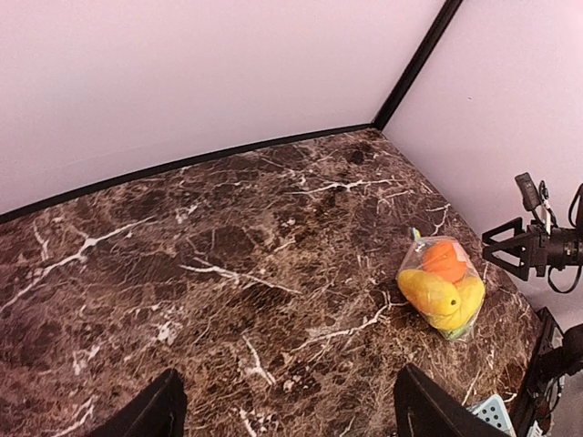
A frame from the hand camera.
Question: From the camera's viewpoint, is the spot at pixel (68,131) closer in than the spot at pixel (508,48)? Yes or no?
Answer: Yes.

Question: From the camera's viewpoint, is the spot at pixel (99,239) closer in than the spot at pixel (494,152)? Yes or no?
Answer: Yes.

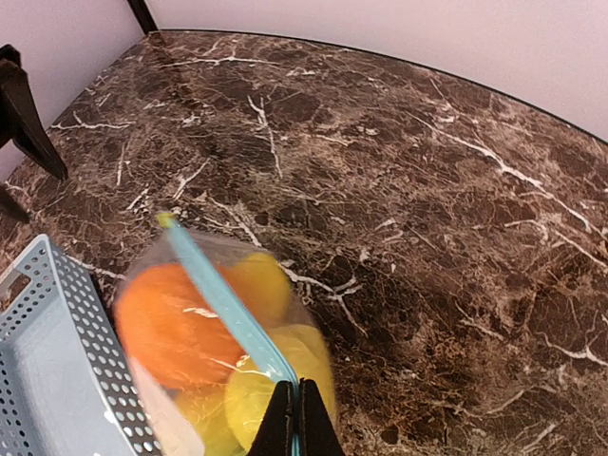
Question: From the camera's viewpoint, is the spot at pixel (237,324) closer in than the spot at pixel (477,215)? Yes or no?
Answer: Yes.

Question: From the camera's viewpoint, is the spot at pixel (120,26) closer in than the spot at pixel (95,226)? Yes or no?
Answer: No.

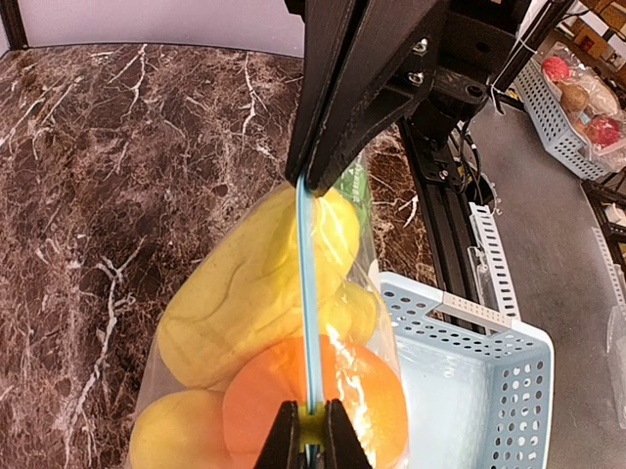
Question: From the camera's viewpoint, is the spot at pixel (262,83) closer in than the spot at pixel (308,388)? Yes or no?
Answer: No.

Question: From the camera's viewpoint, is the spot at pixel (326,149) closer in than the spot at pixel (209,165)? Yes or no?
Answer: Yes.

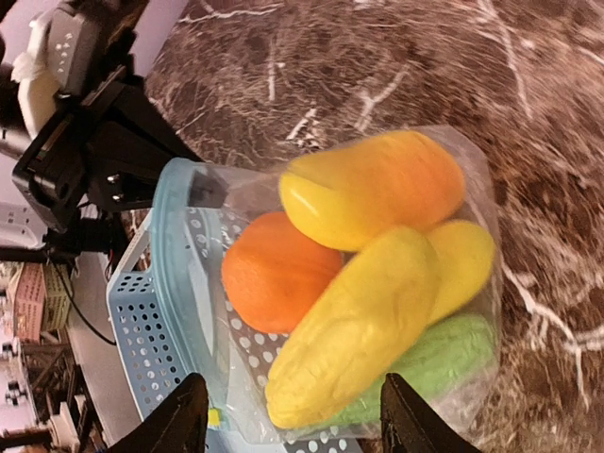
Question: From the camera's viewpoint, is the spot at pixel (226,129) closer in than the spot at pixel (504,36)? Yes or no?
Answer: No.

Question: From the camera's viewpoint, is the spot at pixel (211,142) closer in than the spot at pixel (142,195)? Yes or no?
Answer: No.

